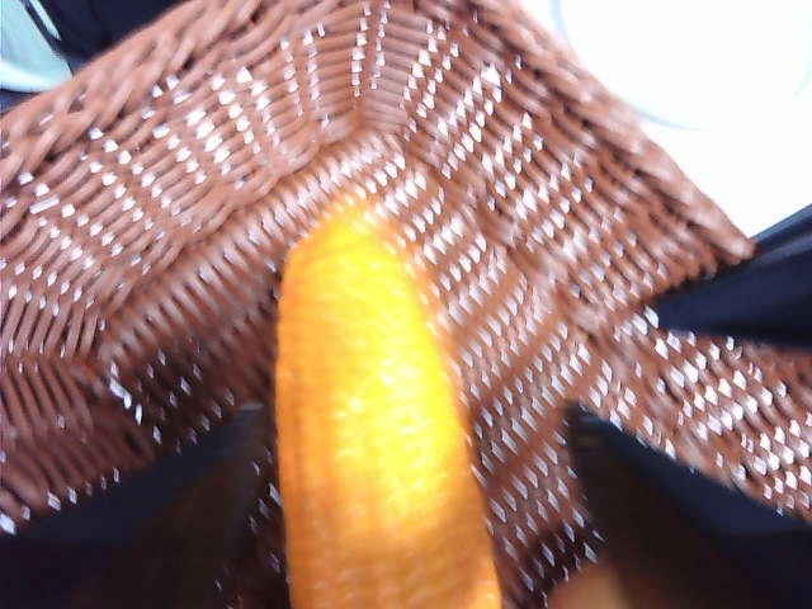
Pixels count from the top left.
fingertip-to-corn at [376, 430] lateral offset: Left: 9 mm.
